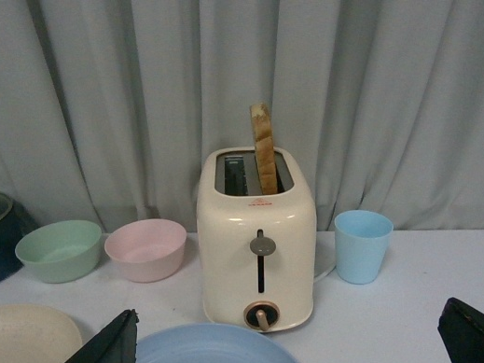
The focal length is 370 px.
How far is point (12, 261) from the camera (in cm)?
55.0
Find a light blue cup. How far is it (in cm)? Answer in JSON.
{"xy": [366, 240], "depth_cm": 46.2}
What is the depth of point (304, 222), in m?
0.372
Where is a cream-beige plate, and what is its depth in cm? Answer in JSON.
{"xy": [2, 349], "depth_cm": 41.9}
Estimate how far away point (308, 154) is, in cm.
52.6
